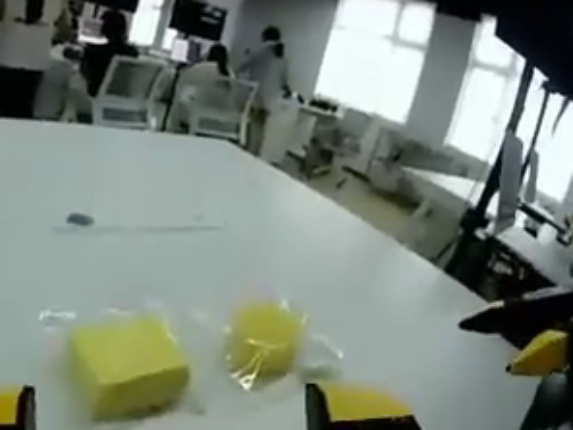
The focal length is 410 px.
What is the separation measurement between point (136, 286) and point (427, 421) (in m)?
0.383

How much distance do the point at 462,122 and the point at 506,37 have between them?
4426 mm

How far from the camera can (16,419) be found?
70mm

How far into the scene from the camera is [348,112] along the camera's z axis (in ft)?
17.382

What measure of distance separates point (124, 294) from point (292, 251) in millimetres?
337

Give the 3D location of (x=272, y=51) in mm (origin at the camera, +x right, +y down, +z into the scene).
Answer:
(-72, -1548, 3689)

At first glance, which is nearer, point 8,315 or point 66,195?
point 8,315

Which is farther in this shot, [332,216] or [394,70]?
[394,70]

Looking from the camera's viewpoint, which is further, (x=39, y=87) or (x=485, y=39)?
(x=485, y=39)

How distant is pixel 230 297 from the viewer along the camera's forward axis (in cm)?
50.9

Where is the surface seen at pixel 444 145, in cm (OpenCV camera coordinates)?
(204.9, -82.9, 487.5)

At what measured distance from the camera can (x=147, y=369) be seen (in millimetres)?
293

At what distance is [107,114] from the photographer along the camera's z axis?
254.3cm

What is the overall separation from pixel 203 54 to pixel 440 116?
9.968ft

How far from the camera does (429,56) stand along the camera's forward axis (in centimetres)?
493.1

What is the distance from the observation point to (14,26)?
1998 mm

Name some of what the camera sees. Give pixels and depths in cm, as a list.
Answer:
- square block (128,367): 28.6 cm

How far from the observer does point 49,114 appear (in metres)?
2.644
